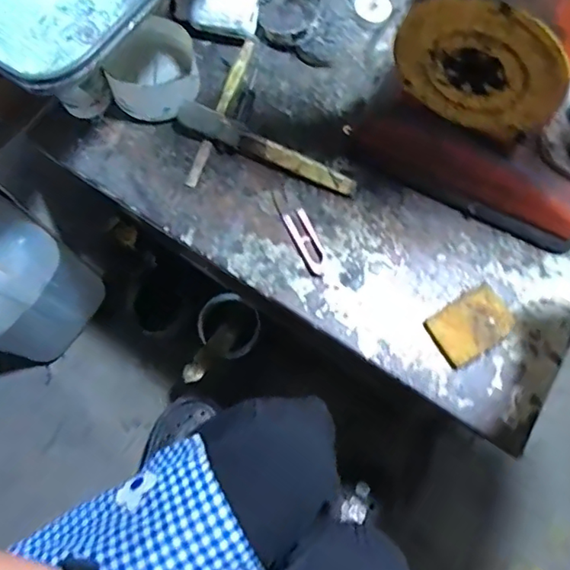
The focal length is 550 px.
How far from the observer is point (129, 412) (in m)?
0.850

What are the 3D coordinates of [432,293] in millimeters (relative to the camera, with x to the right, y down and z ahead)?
(137, 5, 512)

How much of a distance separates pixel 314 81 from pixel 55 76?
0.296 meters

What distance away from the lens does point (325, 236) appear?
527mm

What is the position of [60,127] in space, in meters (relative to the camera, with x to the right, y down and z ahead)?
(-0.239, -0.170, 0.580)

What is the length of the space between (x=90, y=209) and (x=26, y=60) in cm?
37.9

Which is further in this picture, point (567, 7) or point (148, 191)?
point (148, 191)

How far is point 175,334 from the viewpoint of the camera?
2.803 ft

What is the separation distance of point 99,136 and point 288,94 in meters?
0.199

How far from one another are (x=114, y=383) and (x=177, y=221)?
416mm

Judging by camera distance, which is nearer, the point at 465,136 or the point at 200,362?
the point at 465,136

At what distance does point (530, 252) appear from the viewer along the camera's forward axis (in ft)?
1.711

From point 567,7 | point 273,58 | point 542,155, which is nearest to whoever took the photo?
point 567,7

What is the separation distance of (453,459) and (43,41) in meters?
0.747

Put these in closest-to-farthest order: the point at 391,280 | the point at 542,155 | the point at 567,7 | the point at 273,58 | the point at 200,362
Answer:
the point at 567,7, the point at 542,155, the point at 391,280, the point at 273,58, the point at 200,362

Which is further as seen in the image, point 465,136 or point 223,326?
point 223,326

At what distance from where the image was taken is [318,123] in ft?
1.829

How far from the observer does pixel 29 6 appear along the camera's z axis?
0.366 metres

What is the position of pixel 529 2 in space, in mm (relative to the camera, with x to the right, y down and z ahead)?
(159, -183, 329)

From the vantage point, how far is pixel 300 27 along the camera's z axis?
1.812 feet

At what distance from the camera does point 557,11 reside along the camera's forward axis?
33.5 cm

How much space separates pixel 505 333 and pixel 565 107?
0.684 feet

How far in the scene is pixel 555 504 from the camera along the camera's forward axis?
0.832 m
